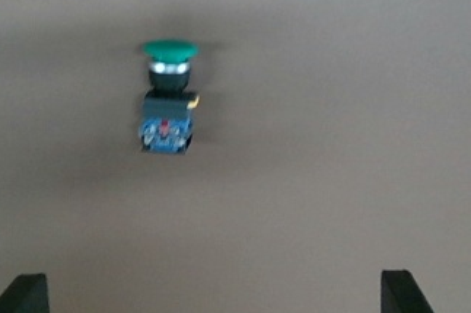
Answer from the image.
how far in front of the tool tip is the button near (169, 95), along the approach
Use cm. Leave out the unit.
24.7

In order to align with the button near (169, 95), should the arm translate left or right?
left

